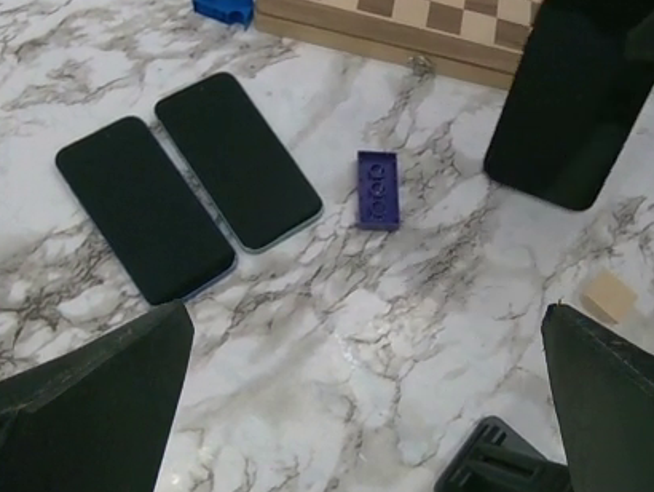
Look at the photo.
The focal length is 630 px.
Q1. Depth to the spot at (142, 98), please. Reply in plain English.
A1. Along the camera's viewing axis, the spot at (142, 98) is 51.1 centimetres out.

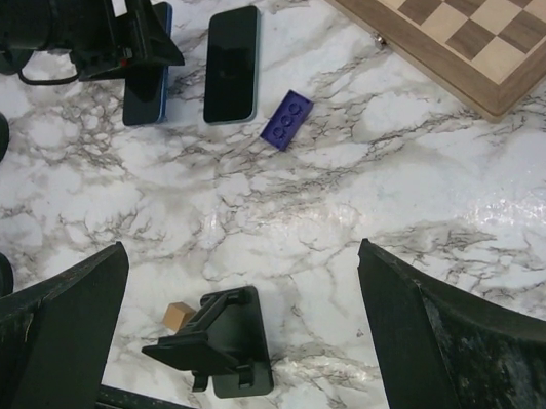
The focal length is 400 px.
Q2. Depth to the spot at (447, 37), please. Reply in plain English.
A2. Along the camera's viewing axis, the spot at (447, 37) is 38.4 centimetres out.

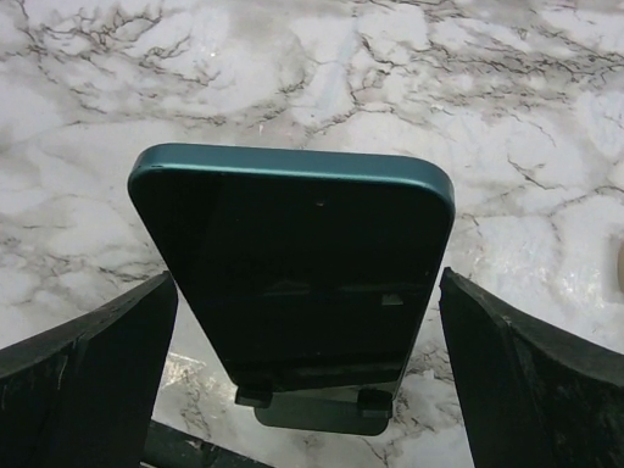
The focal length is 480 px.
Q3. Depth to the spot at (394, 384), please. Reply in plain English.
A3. Along the camera's viewing axis, the spot at (394, 384) is 19.6 centimetres out.

